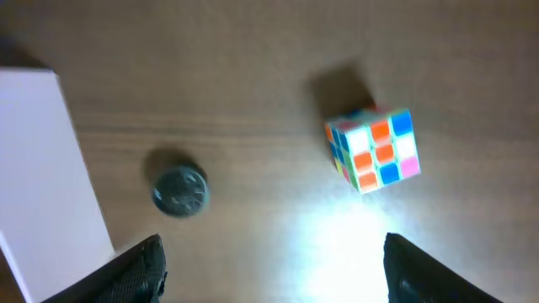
Operator: By how much should the gripper move forward to bring its tips level with the cube in centimeters? Tell me briefly.
Robot: 13.4 cm in the pointing direction.
Operator: left or right of the jaws: the cube
Answer in a sentence.
Robot: The answer is right.
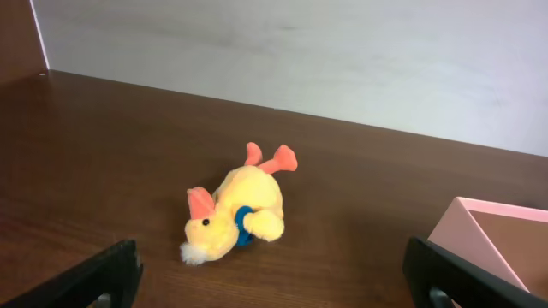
Operator: By how much should the gripper move forward to bring its tips level with the yellow plush duck in centimeters? Tell me briefly.
Robot: 14.5 cm in the pointing direction.
Operator: left or right of the jaws: the yellow plush duck
Answer in a sentence.
Robot: The answer is left.
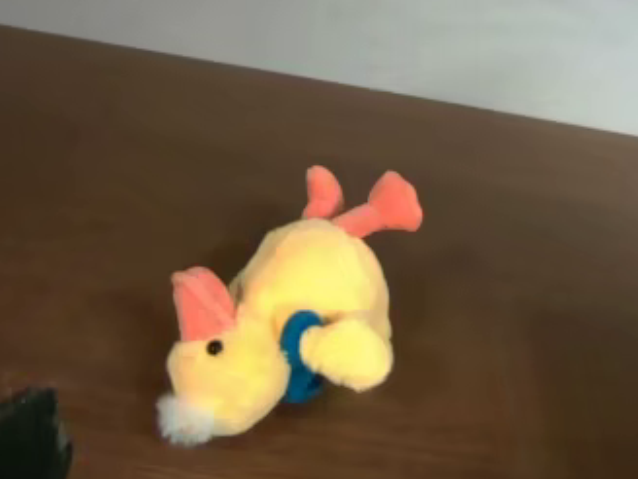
Operator: By how much should the gripper move forward to bring its tips level with the yellow plush duck in centimeters? Tell me briefly.
Robot: 14.6 cm in the pointing direction.
Operator: left or right of the jaws: the yellow plush duck
Answer in a sentence.
Robot: The answer is left.
